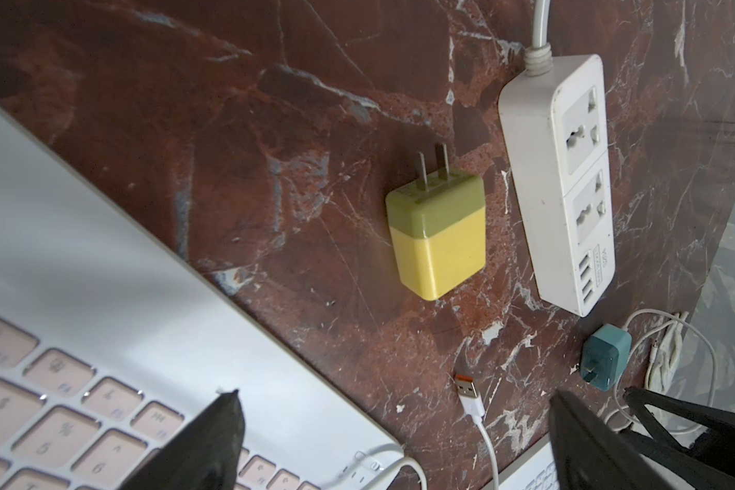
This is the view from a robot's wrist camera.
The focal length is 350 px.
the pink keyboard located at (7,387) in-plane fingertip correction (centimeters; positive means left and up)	+10.5, +0.6
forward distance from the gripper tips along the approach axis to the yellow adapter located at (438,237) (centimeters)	6.3
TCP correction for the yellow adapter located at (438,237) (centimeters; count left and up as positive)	-1.8, +1.4
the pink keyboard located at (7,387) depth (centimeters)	9.4
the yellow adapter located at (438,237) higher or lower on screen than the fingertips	higher
